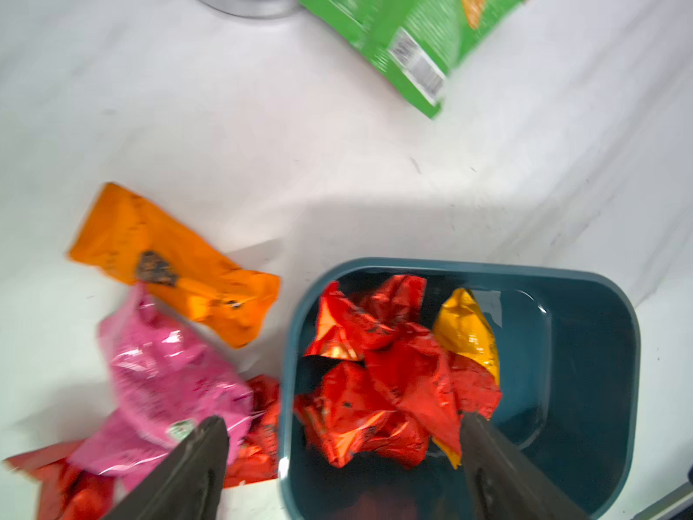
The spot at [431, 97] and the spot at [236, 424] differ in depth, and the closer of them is the spot at [236, 424].
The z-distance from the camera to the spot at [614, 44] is 0.268 meters.
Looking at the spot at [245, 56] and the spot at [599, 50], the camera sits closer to the spot at [245, 56].
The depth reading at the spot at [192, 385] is 0.166 meters.
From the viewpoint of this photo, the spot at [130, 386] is 0.153 meters away.
